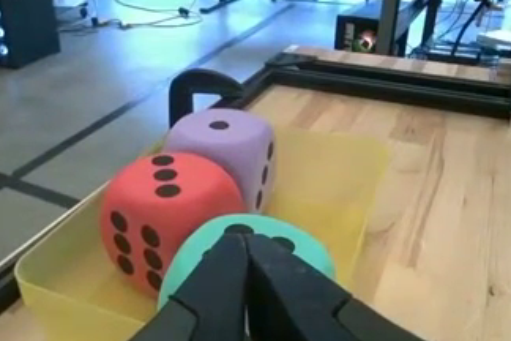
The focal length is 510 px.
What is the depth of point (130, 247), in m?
0.352
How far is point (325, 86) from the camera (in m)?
0.705
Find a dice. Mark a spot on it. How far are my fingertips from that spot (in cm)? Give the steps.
Where the fingertips would meet: pixel (249, 254), depth ~ 11.0 cm
Dice: pixel (224, 134), depth ~ 41.2 cm
Forward = object depth - fingertip depth = 41.2 - 11.0 = 30.2 cm
Right of the fingertips ~ 0.8 cm
Down from the fingertips ~ -4.3 cm
Straight-line distance = sqrt(forward**2 + right**2 + down**2) = sqrt(30.2**2 + 0.8**2 + (-4.3)**2) = 30.5 cm
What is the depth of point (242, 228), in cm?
30.0
